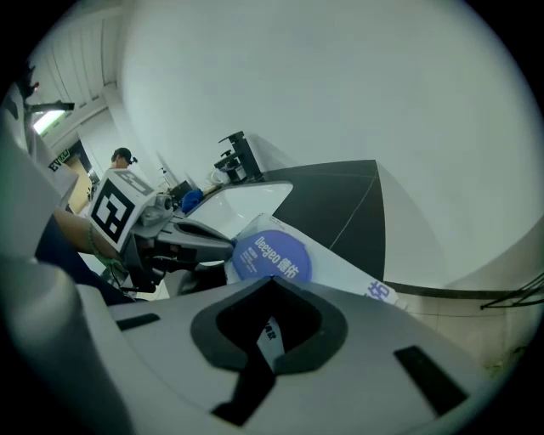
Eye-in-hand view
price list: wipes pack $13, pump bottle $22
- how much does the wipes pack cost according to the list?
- the wipes pack costs $13.
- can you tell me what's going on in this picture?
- it's a fisheye view from a gripper near a dark countertop with a white sink, a white and purple pack in front, some black pump bottles, and a person in a dark cap in the background.
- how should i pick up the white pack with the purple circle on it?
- grip it gently by the sides so you don't squash it.
- Using depth, how far is the point at <272, 258> from the surface at <368, 243>? Use a full sentence.
- Going straight from the point at <272, 258> to the surface at <368, 243> covers 4.5 in.
- Estimate the distance between the camera and the point at <272, 258>. Tell me briefly.
- The depth of the point at <272, 258> is 5.0 in.
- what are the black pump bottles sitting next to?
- they're on the counter next to the white wall, near the sink.
